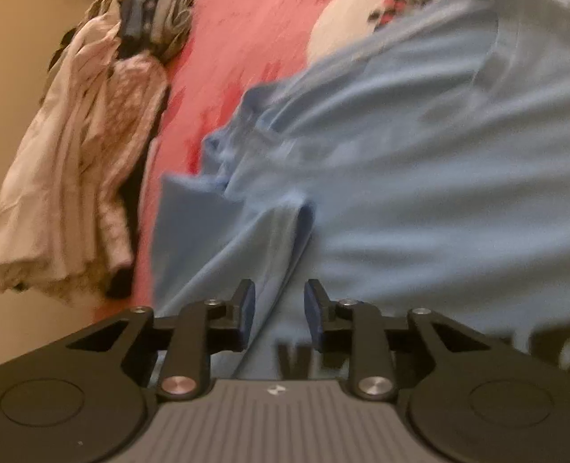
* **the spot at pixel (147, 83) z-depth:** 37 cm
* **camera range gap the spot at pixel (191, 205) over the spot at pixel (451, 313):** 13 cm
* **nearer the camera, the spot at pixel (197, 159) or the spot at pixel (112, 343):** the spot at pixel (112, 343)
